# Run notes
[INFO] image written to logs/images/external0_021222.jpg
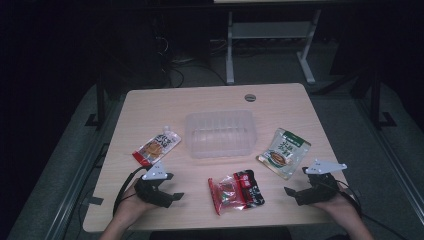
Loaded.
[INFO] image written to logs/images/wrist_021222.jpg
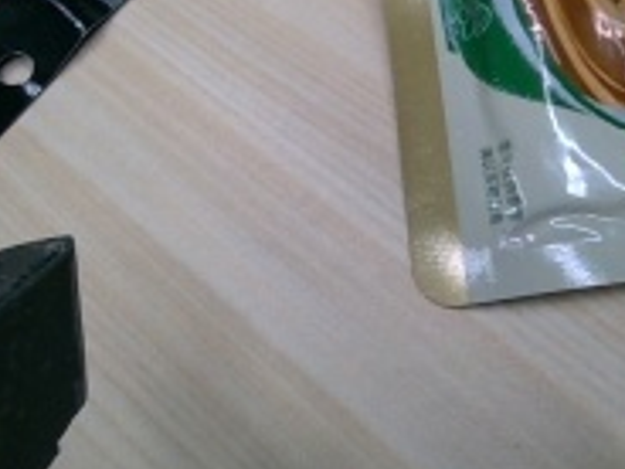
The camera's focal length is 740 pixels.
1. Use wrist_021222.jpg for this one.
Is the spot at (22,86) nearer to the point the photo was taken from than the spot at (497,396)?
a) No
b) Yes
a
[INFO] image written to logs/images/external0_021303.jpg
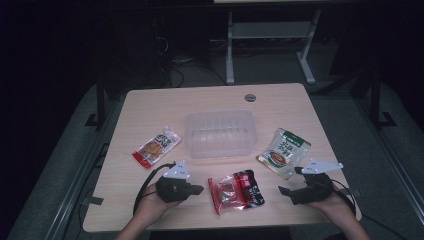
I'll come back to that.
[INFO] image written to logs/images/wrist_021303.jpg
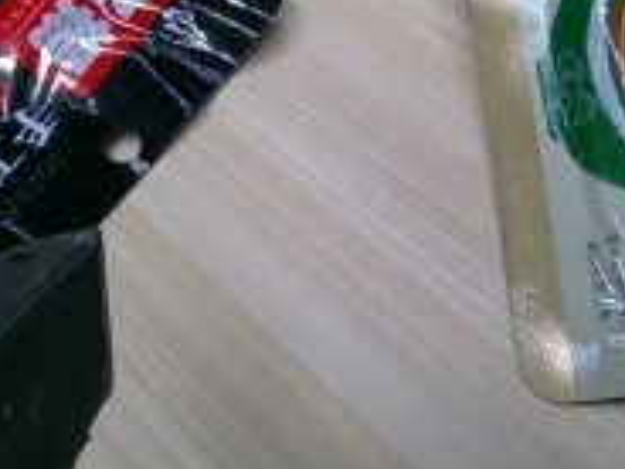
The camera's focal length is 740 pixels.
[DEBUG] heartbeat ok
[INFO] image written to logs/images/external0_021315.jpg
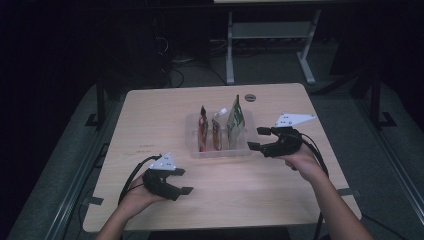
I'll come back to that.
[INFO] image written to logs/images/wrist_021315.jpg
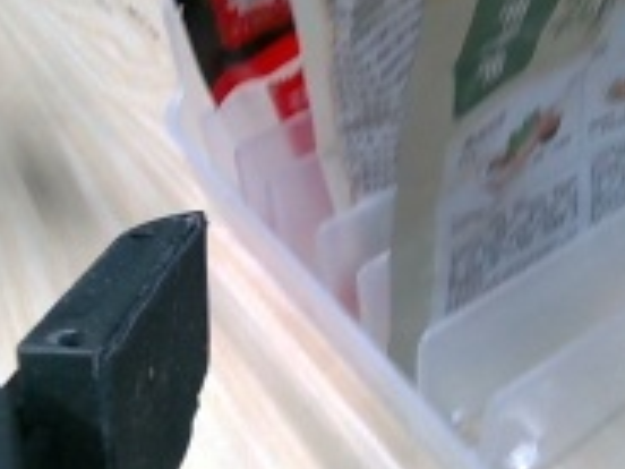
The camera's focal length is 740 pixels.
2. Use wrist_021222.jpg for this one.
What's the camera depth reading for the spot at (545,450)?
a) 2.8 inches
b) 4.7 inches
b
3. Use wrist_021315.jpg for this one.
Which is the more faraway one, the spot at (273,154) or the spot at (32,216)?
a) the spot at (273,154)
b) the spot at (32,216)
b
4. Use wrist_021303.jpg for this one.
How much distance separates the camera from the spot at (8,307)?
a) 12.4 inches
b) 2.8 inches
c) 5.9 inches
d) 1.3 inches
b
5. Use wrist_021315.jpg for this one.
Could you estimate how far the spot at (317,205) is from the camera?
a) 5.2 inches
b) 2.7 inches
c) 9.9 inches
c
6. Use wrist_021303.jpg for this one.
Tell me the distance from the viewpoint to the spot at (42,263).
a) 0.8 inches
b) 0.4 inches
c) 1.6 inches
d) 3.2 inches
d
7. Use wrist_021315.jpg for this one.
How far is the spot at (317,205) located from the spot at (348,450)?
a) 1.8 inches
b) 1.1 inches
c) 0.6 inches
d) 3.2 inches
d
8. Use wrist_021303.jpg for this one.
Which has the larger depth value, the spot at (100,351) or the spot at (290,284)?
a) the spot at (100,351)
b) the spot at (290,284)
b
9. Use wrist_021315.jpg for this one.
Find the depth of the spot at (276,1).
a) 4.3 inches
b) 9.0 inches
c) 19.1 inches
b
